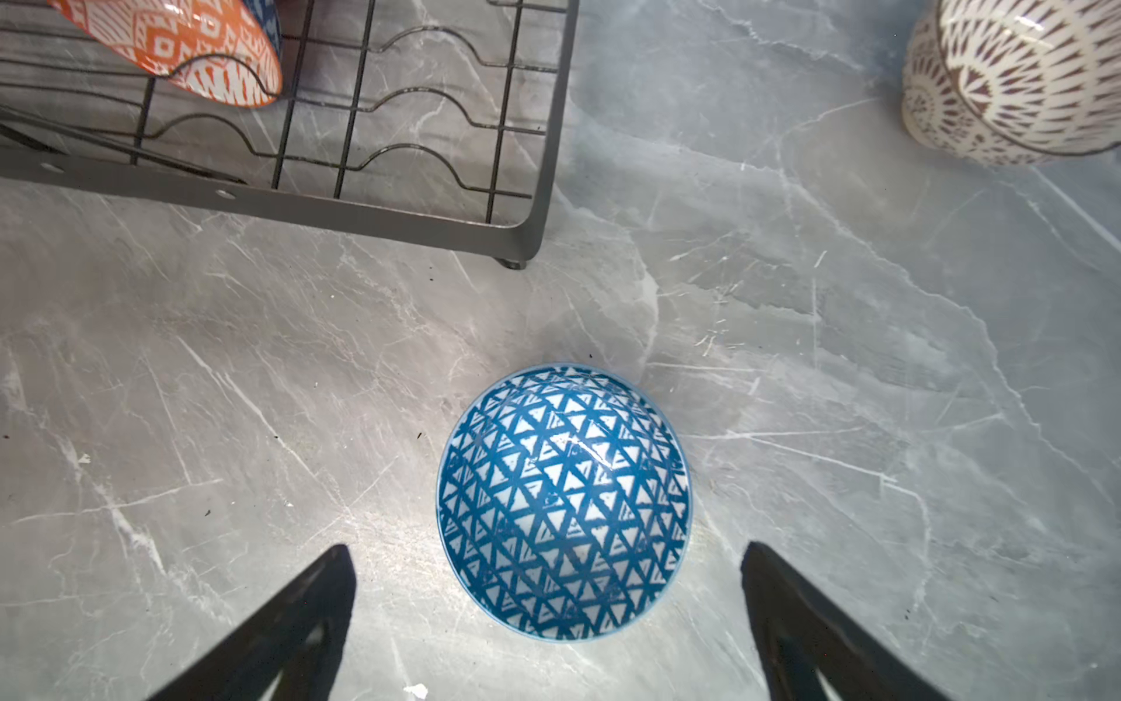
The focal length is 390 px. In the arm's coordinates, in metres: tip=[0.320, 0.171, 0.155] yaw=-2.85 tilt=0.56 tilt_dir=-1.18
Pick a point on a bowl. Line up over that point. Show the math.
Bowl: at (562, 485)
Spot straight below the gripper: (554, 477)
Gap right in the image ~ 0.004 m
Gap up in the image ~ -0.003 m
Image right, in the arm's axes = (cos(yaw), sin(yaw)) = (cos(-2.85), sin(-2.85)) = (-0.958, -0.287)
Image up, in the arm's axes = (-sin(yaw), cos(yaw)) = (0.287, -0.958)
Move = gap right * image right + gap up * image up = 0.004 * (-0.958, -0.287) + (-0.003) * (0.287, -0.958) = (-0.005, 0.002) m
Target = tip + move = (0.320, 0.171) + (-0.005, 0.002) = (0.315, 0.173) m
Distance to move = sqrt((-0.005)**2 + 0.002**2) = 0.005 m
Already lined up (within 0.02 m)? 0.005 < 0.02, so yes
